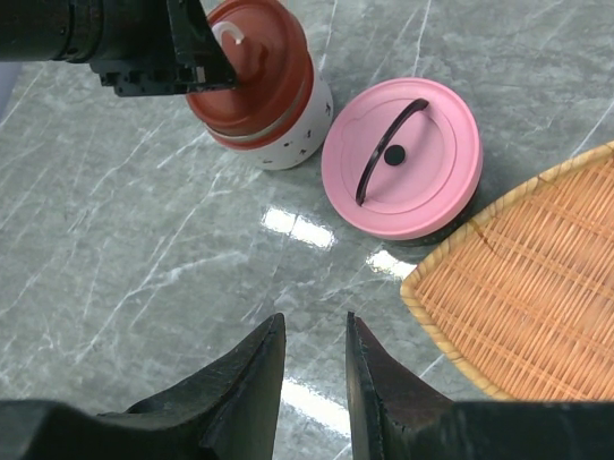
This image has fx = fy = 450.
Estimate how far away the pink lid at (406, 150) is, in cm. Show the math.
True size: about 12.1 cm
Edges: (366, 231), (440, 83)
Size in pixels = sqrt((440 - 366)^2 + (231 - 83)^2) = 165 px
Depth = focal length * true size / size in pixels = 450 * 12.1 / 165 = 33.0 cm
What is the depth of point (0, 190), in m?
0.609
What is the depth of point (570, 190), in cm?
33.3
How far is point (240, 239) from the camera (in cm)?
46.2
